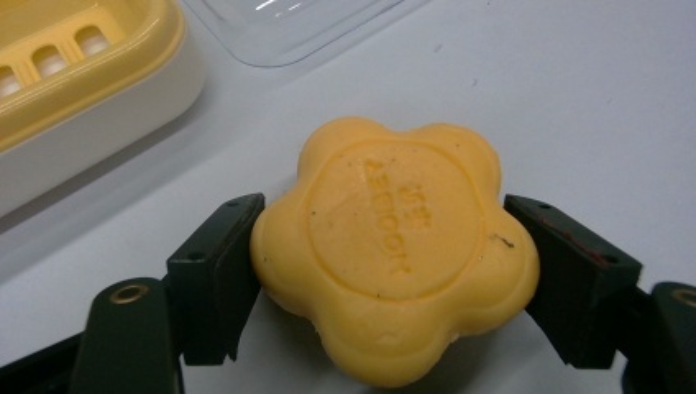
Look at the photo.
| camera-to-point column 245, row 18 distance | 156 millimetres |
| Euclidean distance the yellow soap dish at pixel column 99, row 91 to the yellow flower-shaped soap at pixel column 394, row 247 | 95 millimetres |
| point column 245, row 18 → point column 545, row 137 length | 132 millimetres |
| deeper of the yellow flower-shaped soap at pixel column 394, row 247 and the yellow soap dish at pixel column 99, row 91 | the yellow soap dish |
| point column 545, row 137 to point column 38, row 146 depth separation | 24 millimetres |
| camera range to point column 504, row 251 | 64 millimetres |
